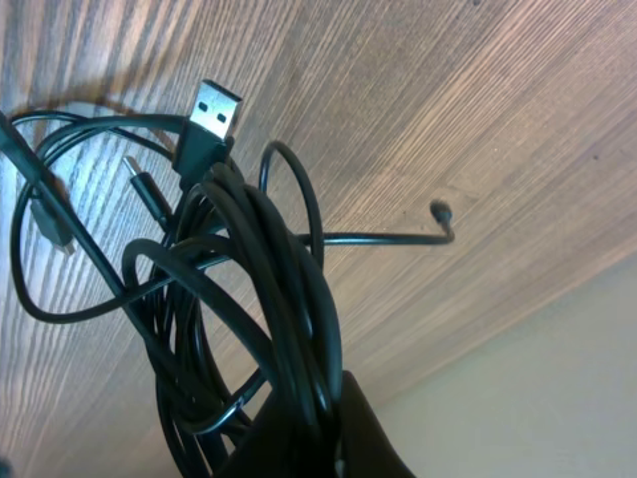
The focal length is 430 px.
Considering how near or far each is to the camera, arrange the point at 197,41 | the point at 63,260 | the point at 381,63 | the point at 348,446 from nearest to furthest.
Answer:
the point at 348,446
the point at 197,41
the point at 381,63
the point at 63,260

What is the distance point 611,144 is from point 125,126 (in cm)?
30.2

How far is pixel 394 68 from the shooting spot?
0.20m

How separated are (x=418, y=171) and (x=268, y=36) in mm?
129

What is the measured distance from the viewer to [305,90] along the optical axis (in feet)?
0.65

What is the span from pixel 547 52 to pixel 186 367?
0.722ft

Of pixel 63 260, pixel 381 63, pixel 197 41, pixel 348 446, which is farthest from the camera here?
pixel 63 260

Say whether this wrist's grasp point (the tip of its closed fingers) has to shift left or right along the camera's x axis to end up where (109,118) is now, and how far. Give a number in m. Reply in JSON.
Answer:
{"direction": "left", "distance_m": 0.088}

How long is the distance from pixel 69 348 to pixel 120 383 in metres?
0.09

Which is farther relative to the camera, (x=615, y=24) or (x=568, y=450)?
(x=568, y=450)

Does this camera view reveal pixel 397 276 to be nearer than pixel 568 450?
Yes

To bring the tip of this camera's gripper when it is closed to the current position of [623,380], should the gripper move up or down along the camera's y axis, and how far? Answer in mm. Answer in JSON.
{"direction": "down", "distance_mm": 123}

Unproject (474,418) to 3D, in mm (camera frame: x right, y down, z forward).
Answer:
(226, 261, 618)

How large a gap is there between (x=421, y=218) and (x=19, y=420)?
0.43 metres

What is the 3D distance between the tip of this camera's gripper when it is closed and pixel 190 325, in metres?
0.05

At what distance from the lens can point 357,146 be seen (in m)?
0.23

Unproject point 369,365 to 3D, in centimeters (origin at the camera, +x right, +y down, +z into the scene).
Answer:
(6.6, 16.3, 55.3)

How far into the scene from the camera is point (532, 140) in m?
0.27

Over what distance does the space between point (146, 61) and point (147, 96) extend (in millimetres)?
16

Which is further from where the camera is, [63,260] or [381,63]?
[63,260]

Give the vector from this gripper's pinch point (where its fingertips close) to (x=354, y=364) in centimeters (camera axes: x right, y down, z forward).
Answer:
(4.6, 12.2, 43.9)

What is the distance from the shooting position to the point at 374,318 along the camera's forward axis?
432 mm

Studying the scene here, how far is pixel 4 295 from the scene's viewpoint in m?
0.26

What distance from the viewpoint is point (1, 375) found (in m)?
0.34

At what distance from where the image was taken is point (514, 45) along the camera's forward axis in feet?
0.68

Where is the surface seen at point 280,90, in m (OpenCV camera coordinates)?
(-0.017, -0.067, 0.195)

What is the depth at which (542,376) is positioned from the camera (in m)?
0.55
